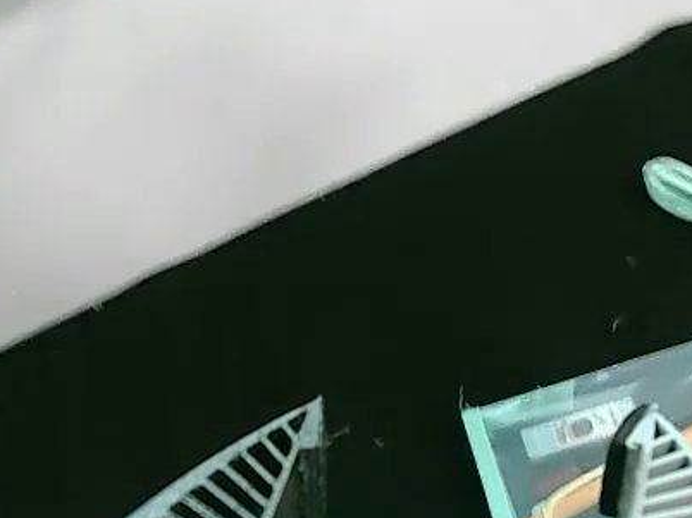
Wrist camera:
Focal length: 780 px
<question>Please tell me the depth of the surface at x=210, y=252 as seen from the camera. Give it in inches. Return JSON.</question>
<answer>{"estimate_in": 23.8}</answer>
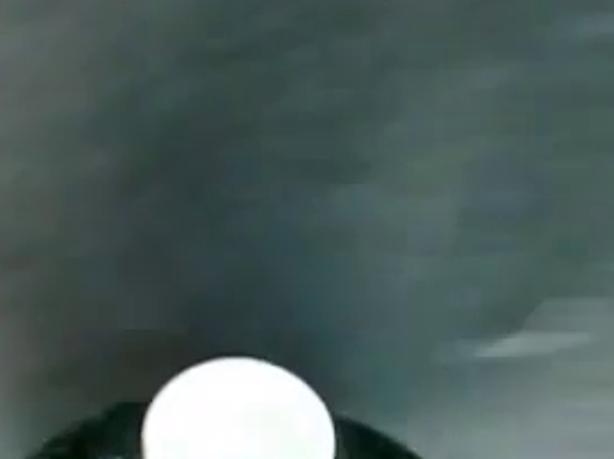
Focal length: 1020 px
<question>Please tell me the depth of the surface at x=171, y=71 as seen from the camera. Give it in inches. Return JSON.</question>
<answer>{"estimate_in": 3.9}</answer>
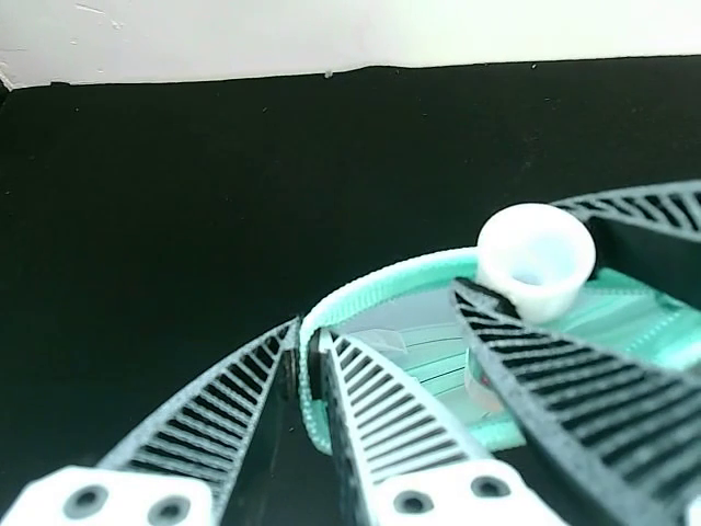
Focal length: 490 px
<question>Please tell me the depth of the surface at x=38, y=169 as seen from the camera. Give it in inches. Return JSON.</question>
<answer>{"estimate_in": 17.8}</answer>
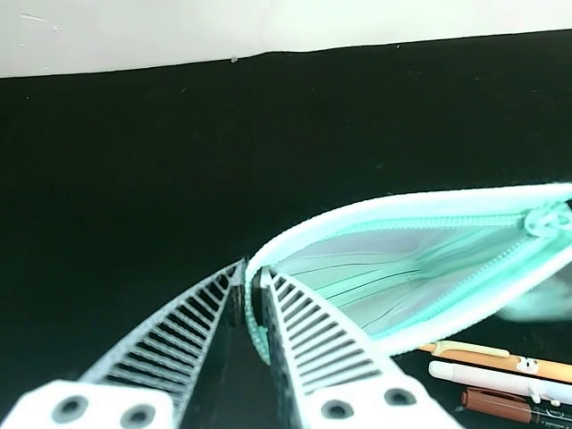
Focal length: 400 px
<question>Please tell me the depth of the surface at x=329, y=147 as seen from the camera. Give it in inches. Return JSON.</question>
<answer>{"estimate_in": 17.0}</answer>
